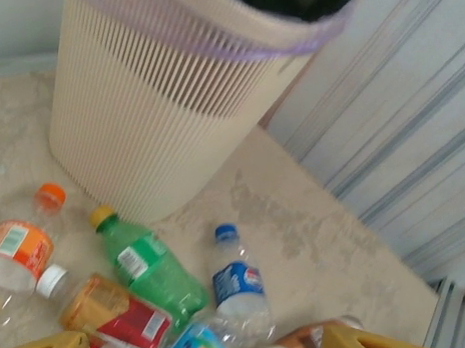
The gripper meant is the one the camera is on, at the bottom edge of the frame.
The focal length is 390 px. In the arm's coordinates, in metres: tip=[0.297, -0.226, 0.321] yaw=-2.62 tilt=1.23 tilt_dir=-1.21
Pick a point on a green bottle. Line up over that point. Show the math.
Green bottle: pixel (147, 265)
Going straight down, the gripper lands: below the image
Offset right in the image ≈ 0.050 m
Offset up in the image ≈ 0.188 m
Image right, in the arm's axes = (cos(yaw), sin(yaw)) = (cos(-2.62), sin(-2.62)) = (-0.867, -0.498)
Image up, in the arm's axes = (-sin(yaw), cos(yaw)) = (0.498, -0.867)
Move = offset right × image right + offset up × image up = 0.050 × (-0.867, -0.498) + 0.188 × (0.498, -0.867) = (0.050, -0.188) m
New position = tip + move = (0.297, -0.226) + (0.050, -0.188) = (0.347, -0.414) m
Distance to move = √(0.050² + (-0.188)²) = 0.195 m
Already lined up (within 0.02 m)? 0.195 ≥ 0.02, so no
